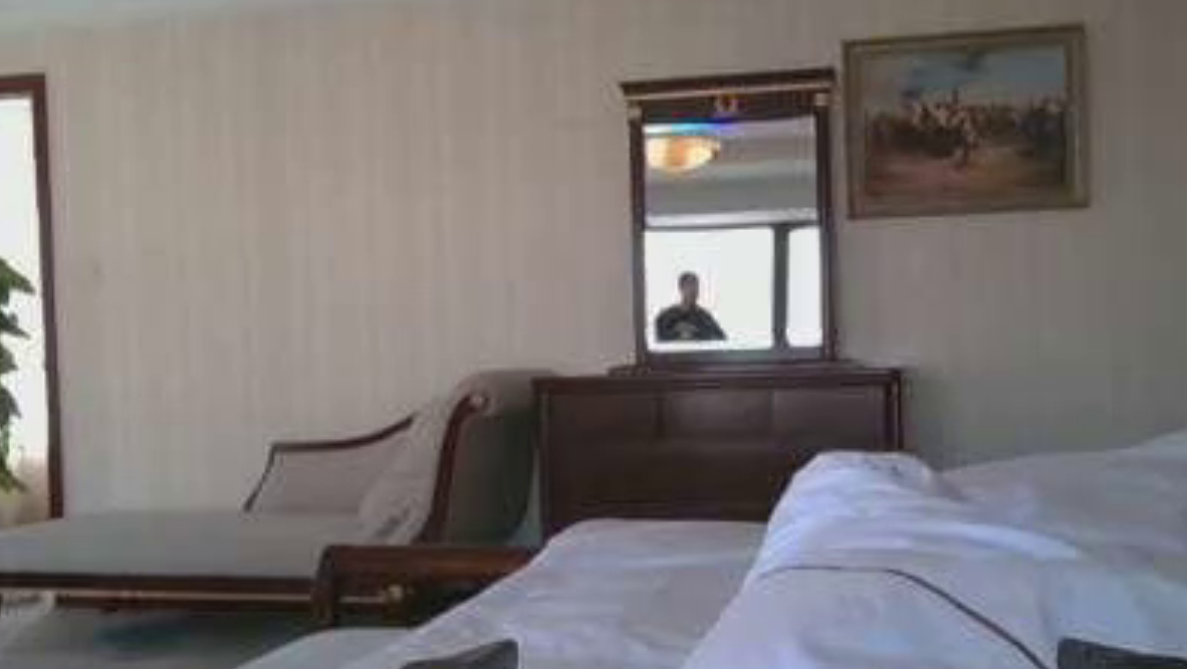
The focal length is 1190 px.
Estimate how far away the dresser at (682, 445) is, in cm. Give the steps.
Actual span ~ 114.2 cm
Endpoints: (540, 455), (901, 430)
Apparent span = sqrt((901 - 540)**2 + (455 - 430)**2) = 362 px
Depth = focal length * actual span / apparent span = 1190 * 114.2 / 362 = 375.4 cm
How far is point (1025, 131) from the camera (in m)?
3.95
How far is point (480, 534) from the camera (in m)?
3.84
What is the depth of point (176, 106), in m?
4.50
